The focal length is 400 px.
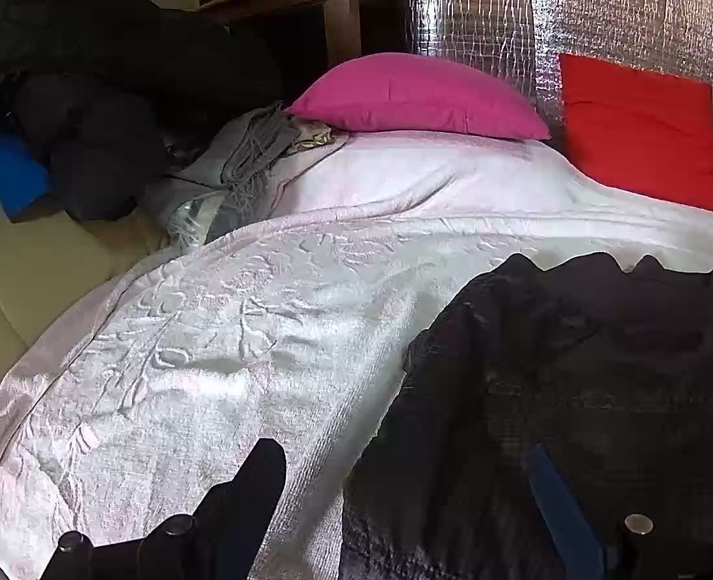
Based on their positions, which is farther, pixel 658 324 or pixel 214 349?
pixel 214 349

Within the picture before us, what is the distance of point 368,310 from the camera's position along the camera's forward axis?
0.344 metres

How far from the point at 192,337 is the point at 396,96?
43.6cm

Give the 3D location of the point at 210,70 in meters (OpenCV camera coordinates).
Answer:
(-0.229, -0.339, 0.516)

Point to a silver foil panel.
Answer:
[602,4]

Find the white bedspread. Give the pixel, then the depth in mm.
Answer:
(225, 348), 335 mm

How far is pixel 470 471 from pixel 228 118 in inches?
24.22

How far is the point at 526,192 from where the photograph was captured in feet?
1.720

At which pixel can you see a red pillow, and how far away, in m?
(644, 131), 0.636 m

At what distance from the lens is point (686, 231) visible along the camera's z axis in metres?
0.451

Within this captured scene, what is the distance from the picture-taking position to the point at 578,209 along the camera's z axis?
514mm

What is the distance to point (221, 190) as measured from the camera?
54.1 cm

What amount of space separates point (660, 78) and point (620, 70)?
0.104 m

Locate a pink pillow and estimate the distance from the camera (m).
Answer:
(420, 98), 0.538 m

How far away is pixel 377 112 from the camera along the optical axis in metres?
0.571

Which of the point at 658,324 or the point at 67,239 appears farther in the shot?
the point at 67,239

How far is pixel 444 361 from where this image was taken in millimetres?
211

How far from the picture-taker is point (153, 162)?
1.501 feet

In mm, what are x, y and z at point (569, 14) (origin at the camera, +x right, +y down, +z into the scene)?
(470, -686, 686)

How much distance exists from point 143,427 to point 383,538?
227 millimetres

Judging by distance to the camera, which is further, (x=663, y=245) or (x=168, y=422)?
(x=663, y=245)
